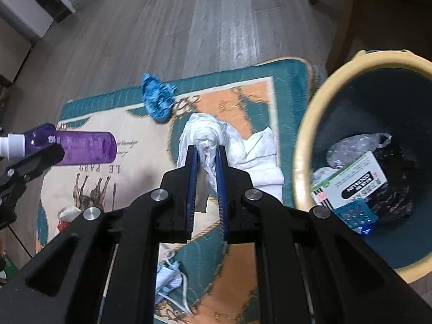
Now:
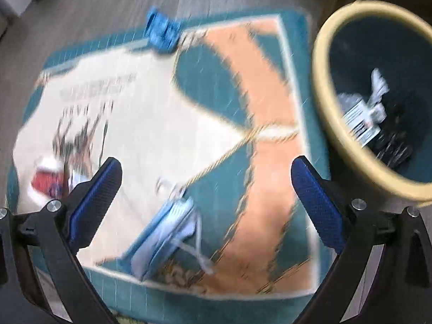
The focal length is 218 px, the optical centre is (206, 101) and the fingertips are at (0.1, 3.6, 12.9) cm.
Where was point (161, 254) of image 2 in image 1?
[154, 299]
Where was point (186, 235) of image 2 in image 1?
[175, 287]
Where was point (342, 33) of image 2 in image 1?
[338, 98]
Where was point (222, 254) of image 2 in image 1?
[201, 303]
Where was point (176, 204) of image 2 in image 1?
[164, 267]
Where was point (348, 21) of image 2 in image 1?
[344, 85]
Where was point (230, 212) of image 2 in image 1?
[209, 273]
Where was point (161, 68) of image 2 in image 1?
[157, 135]
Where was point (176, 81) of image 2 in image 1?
[170, 151]
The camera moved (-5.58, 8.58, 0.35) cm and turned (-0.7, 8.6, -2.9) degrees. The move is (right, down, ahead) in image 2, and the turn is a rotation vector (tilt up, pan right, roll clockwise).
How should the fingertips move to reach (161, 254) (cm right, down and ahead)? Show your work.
Same point in image 1: (154, 299)
Lens distortion: too large to triangulate
Depth by eye ~ 14.7 cm
Right of the camera ~ -3.8 cm
Down from the camera ~ 12.8 cm
From the fingertips = (right, down, depth) - fingertips = (-3.8, 12.8, 14.7) - (0.1, 3.6, 12.9) = (-3.9, 9.2, 1.8) cm
Is that point where the fingertips would close? no
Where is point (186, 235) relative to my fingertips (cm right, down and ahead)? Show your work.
Same point in image 1: (175, 287)
Lens distortion: too large to triangulate
Depth by eye ~ 16.9 cm
Right of the camera ~ -1.8 cm
Down from the camera ~ 12.0 cm
From the fingertips = (right, down, depth) - fingertips = (-1.8, 12.0, 16.9) - (0.1, 3.6, 12.9) = (-1.9, 8.4, 4.0) cm
Is that point where the fingertips would close? no
